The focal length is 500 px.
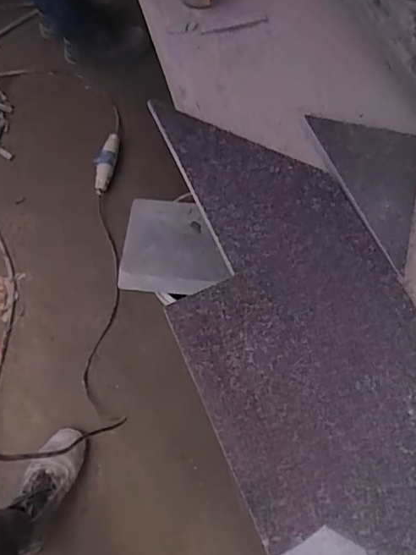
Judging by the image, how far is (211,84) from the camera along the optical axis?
0.73 m

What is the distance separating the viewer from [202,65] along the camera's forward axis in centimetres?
76.2

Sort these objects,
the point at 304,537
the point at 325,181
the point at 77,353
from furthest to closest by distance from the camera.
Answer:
the point at 77,353, the point at 325,181, the point at 304,537

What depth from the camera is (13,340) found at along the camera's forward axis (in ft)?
4.77

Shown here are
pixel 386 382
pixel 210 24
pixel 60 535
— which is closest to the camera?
pixel 386 382

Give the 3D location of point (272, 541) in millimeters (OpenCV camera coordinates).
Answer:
(62, 251, 472)

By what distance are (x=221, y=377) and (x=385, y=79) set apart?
1.482 ft

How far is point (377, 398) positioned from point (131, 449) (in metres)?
0.91

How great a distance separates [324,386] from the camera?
1.719 ft

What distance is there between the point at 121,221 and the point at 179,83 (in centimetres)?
87.8

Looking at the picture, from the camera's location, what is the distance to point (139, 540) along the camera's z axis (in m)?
1.23

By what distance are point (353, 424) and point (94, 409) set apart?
3.143 ft

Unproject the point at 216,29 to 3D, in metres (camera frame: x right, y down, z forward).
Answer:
(0.015, -0.379, 0.767)

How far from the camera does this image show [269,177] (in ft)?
2.06

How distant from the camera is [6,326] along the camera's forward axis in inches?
58.06

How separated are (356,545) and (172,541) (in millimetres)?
878

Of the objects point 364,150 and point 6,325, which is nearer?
point 364,150

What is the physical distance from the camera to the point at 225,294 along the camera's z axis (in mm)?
576

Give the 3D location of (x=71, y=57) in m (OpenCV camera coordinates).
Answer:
(-0.487, -0.791, 1.837)

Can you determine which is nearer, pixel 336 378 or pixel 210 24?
pixel 336 378

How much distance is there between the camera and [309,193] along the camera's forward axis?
0.61 metres

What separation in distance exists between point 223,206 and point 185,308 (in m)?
0.14

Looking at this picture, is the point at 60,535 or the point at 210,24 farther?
the point at 60,535
